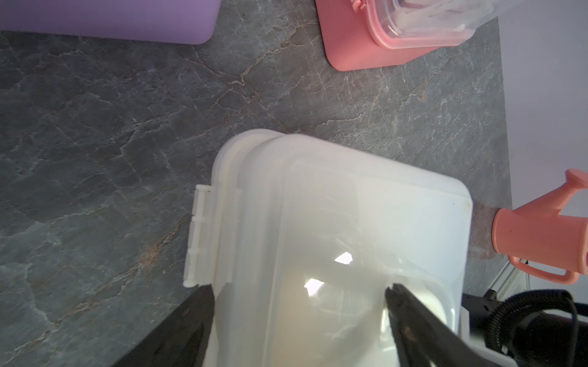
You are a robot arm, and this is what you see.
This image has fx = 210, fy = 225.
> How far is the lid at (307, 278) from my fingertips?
I'd put it at 0.018 metres.
